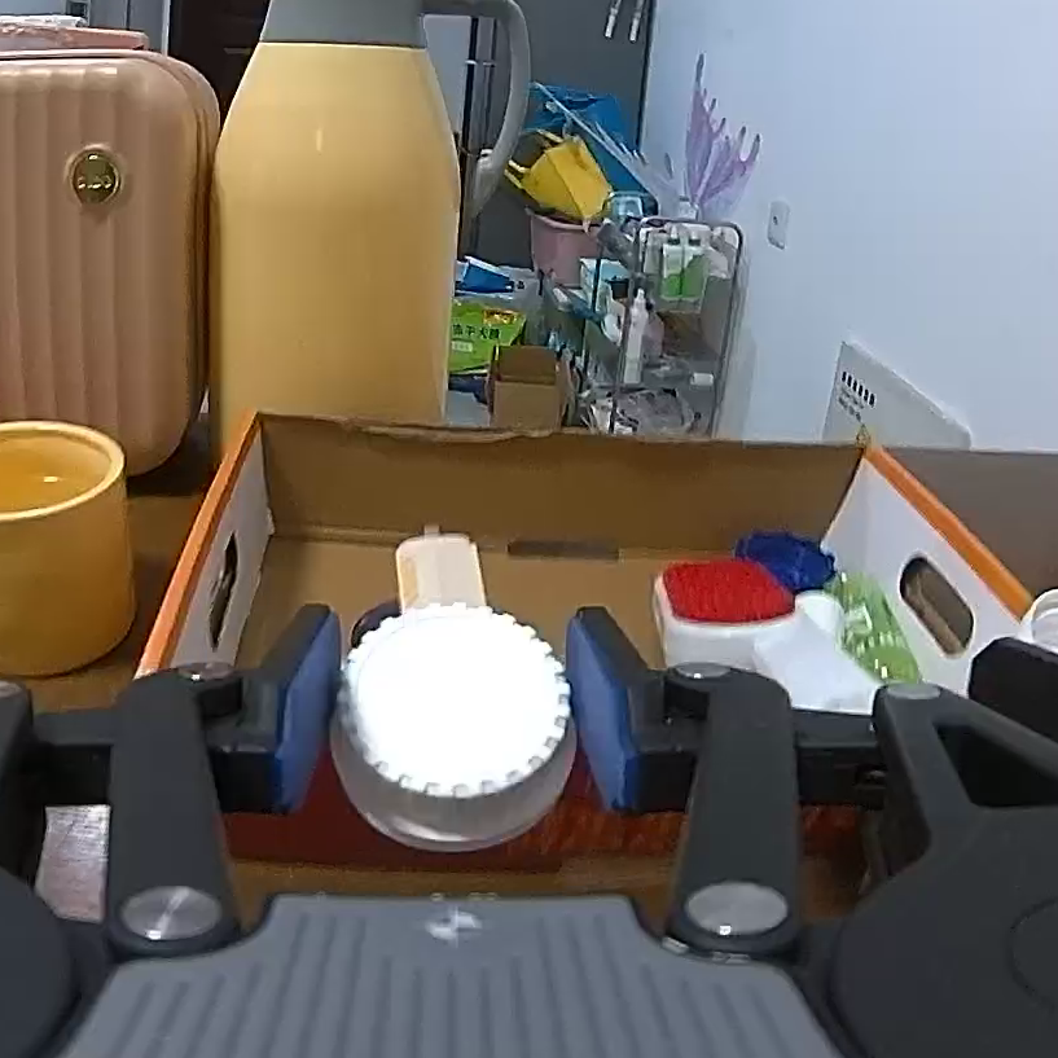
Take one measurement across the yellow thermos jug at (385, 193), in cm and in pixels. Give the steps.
True span ≈ 15.0 cm
Opposite edges: (212, 168), (480, 207)
Apparent span = √((480 − 212)² + (207 − 168)²) = 271 px
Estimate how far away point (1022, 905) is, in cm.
5.4
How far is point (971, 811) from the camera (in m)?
0.068
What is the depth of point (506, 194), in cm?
301.2
